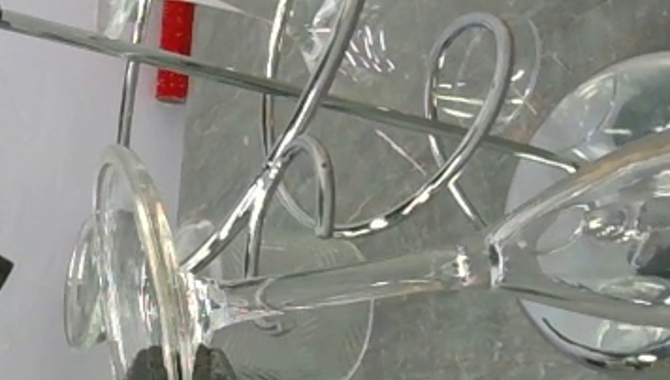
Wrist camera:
the surface at (59, 93) depth from viewpoint = 89.2 centimeters
d(the surface at (381, 352), the surface at (59, 93)) = 53.8 centimeters
greater camera distance (the surface at (262, 27), the surface at (633, 93)) = the surface at (262, 27)
true distance the surface at (633, 93) to the surface at (347, 138) = 25.4 centimeters
the surface at (347, 138) z-depth = 61.7 centimeters
